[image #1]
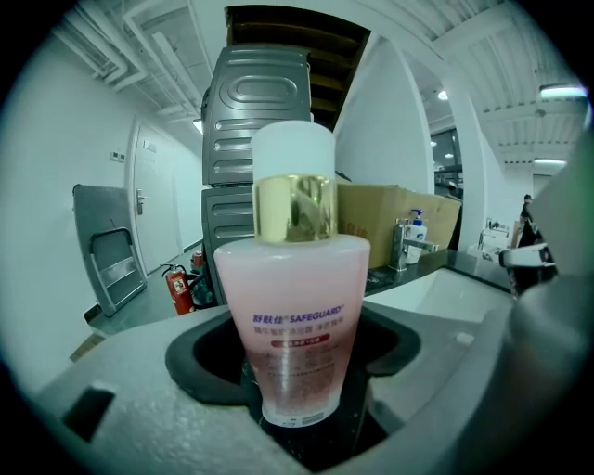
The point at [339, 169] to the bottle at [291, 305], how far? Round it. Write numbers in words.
Two hundred nine centimetres

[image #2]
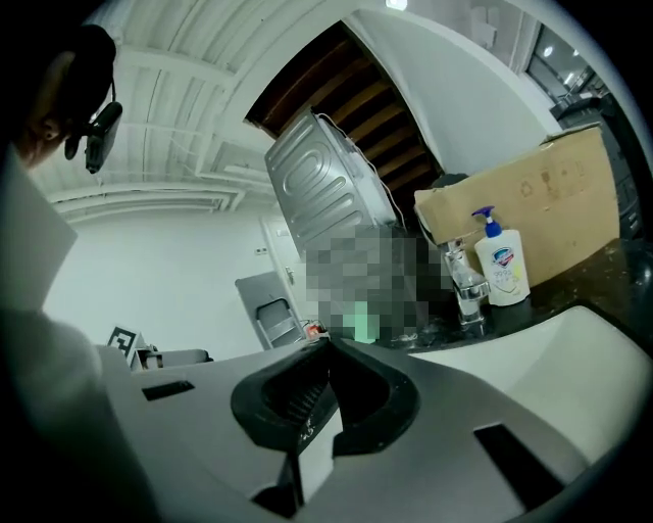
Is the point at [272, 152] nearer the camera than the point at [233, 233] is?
Yep

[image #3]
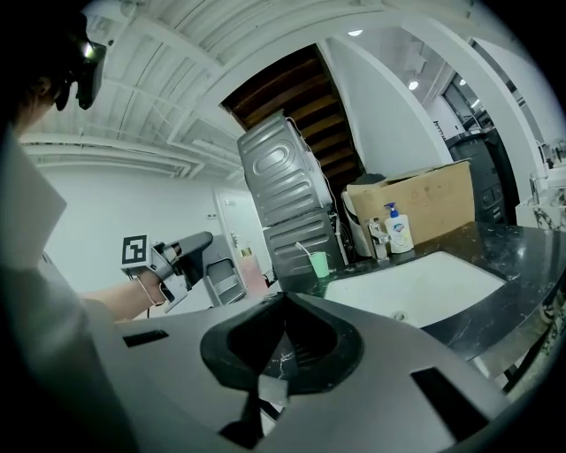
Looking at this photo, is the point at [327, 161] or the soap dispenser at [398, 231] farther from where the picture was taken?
The point at [327, 161]

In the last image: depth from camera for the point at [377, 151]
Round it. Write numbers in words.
One hundred thirty-one centimetres

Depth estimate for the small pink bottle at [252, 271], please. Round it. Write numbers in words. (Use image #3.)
Forty-one centimetres

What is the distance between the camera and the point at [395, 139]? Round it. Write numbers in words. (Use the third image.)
Eighty-two centimetres

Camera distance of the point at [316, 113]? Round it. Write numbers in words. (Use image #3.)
One hundred thirty-nine centimetres

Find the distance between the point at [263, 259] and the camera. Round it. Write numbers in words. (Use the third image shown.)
Three hundred twenty-one centimetres

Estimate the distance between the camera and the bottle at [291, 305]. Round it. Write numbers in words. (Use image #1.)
Four centimetres

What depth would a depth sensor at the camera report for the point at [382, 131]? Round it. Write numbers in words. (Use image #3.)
Ninety-six centimetres

